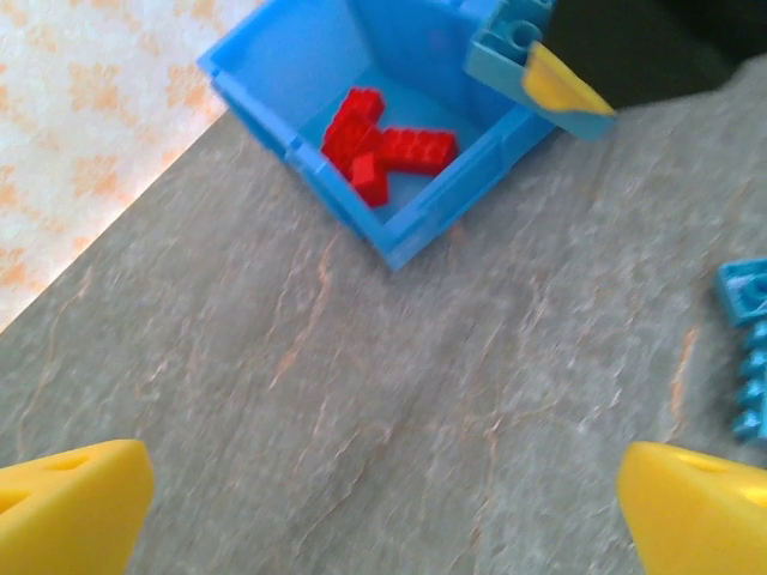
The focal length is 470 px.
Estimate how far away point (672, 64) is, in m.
0.132
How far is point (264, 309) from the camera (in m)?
0.397
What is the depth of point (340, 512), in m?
0.301
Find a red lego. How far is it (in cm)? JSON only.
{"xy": [368, 174], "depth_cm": 37.4}
